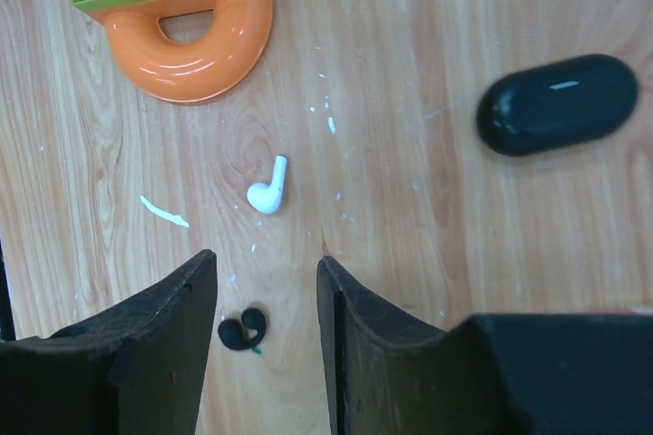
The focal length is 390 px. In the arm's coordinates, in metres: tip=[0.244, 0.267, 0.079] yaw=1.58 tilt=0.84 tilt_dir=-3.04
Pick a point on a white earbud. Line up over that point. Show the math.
White earbud: at (264, 194)
Spot straight below the gripper: (284, 243)
Gap right in the picture ≈ -0.009 m
Gap up in the picture ≈ 0.027 m
Picture right, in the arm's axes = (cos(yaw), sin(yaw)) = (cos(1.58), sin(1.58)) = (-0.009, 1.000)
Picture up, in the arm's axes = (-sin(yaw), cos(yaw)) = (-1.000, -0.009)
Move = gap right · picture right + gap up · picture up = -0.009 · (-0.009, 1.000) + 0.027 · (-1.000, -0.009) = (-0.027, -0.009) m
Target = tip + move = (0.244, 0.267) + (-0.027, -0.009) = (0.217, 0.258) m
Length of the move = √((-0.027)² + (-0.009)²) = 0.028 m
Lined up before moving (within 0.02 m)? 0.028 ≥ 0.02, so no
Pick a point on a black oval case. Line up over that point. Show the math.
Black oval case: at (558, 104)
Spot straight below the gripper: (284, 243)
Gap right in the picture ≈ 0.126 m
Gap up in the picture ≈ 0.066 m
Picture right, in the arm's axes = (cos(yaw), sin(yaw)) = (cos(1.58), sin(1.58)) = (-0.009, 1.000)
Picture up, in the arm's axes = (-sin(yaw), cos(yaw)) = (-1.000, -0.009)
Move = gap right · picture right + gap up · picture up = 0.126 · (-0.009, 1.000) + 0.066 · (-1.000, -0.009) = (-0.067, 0.125) m
Target = tip + move = (0.244, 0.267) + (-0.067, 0.125) = (0.177, 0.392) m
Length of the move = √((-0.067)² + 0.125²) = 0.142 m
Lined up before moving (within 0.02 m)? 0.142 ≥ 0.02, so no
